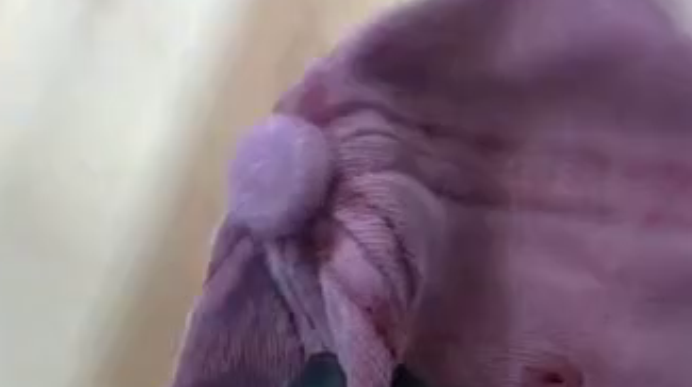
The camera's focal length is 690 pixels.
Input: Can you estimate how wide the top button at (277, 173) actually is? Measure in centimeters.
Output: 1.8 cm.
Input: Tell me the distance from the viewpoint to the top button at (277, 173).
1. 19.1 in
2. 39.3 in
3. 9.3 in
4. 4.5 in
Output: 4
